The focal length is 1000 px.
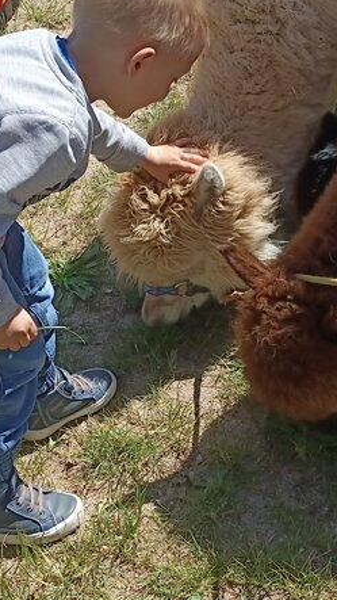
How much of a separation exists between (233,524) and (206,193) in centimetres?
97

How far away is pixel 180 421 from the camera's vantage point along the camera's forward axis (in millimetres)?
3299

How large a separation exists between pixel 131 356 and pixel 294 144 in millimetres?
953

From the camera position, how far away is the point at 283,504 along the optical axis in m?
2.99

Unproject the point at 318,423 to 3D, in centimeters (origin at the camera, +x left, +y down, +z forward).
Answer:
(-46, 37, 309)

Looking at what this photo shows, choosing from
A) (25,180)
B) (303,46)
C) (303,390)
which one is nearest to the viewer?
(25,180)

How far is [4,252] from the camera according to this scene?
112 inches

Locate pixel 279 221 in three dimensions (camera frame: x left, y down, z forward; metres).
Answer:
(-0.39, -0.27, 3.47)

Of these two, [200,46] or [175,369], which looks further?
[175,369]

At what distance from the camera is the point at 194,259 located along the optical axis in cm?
314

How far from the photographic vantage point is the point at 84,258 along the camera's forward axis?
13.3 feet

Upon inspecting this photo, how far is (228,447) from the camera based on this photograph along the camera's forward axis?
10.4ft

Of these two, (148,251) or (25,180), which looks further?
(148,251)

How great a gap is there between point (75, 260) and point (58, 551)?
1.42 meters

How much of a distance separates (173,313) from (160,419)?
0.42 metres

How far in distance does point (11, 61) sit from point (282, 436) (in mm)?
1472

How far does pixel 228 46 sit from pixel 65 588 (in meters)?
1.91

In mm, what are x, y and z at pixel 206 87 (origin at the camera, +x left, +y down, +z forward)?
(-138, -774, 3603)

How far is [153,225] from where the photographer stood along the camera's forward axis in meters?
3.05

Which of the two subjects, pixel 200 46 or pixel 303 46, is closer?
pixel 200 46

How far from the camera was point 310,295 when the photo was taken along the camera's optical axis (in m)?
2.67

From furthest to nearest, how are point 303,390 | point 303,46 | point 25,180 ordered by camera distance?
point 303,46 → point 303,390 → point 25,180

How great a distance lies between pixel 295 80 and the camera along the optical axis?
3.50m
